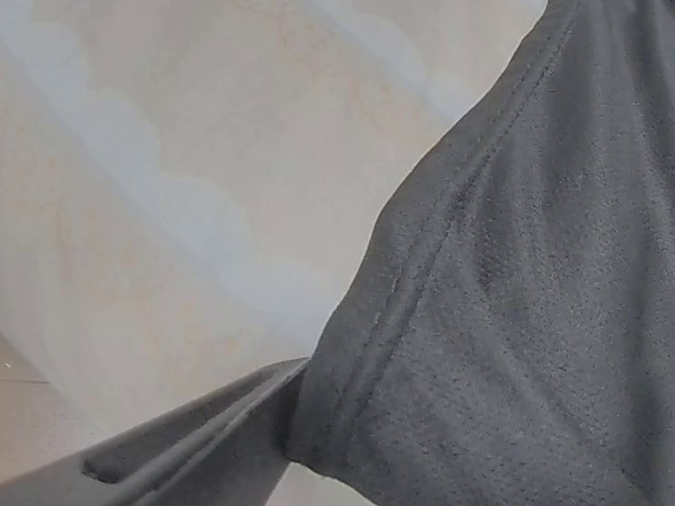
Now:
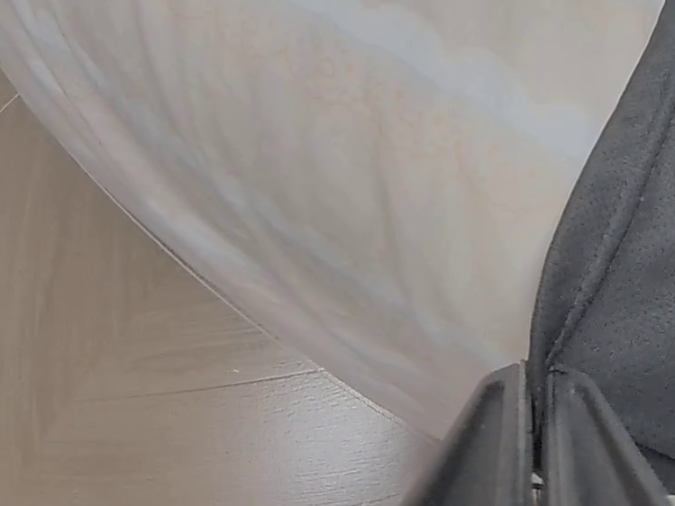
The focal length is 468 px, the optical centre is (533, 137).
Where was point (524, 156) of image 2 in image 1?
[122, 231]
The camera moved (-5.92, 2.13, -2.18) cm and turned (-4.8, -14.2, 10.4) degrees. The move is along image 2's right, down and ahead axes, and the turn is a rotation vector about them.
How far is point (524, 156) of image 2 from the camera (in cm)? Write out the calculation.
In image 1: (122, 231)
Lens distortion: too large to triangulate
Estimated depth ≈ 12.2 cm
